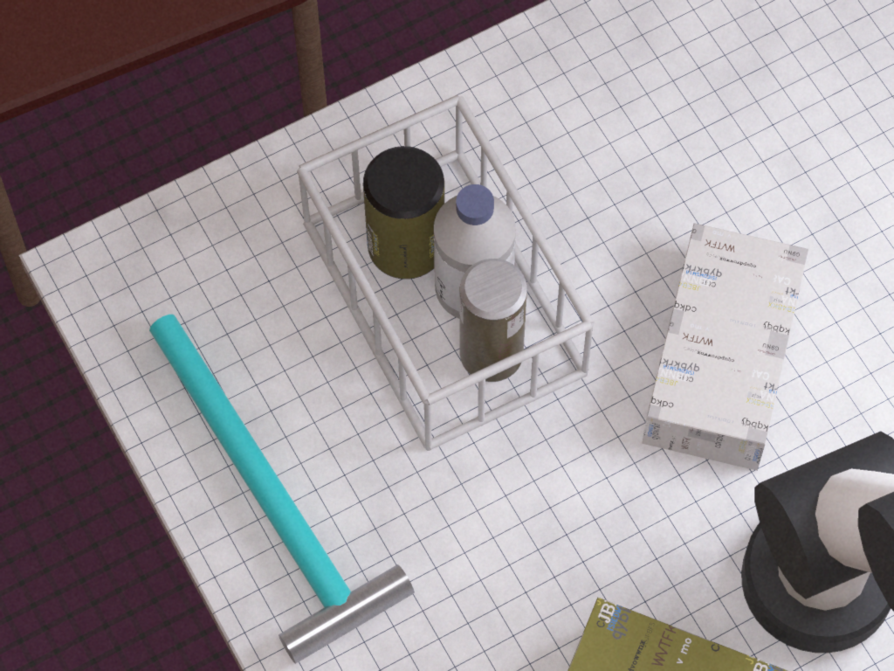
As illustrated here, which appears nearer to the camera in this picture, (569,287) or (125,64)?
(569,287)

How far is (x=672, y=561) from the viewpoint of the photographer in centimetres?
208.8

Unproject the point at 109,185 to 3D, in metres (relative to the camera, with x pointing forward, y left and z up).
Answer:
(3.146, 0.410, 0.182)

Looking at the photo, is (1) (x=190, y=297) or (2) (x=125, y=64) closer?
(1) (x=190, y=297)

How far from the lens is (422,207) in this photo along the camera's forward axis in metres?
2.082

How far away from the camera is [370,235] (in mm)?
2147

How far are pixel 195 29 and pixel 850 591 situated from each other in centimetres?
104.4

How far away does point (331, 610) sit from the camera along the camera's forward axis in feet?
6.711

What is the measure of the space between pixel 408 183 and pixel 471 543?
29.5cm

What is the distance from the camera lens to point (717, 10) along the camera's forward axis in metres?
2.297

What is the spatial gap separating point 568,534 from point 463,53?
0.455 metres

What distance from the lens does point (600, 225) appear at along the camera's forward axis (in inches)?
87.04

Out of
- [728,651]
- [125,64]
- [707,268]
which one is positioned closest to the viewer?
[728,651]

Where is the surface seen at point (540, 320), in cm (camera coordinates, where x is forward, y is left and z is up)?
(217.5, -7.9, 1.3)

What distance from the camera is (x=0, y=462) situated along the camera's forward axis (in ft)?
9.842

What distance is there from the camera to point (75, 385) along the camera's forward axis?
9.970 ft

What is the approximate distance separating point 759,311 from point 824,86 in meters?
0.261
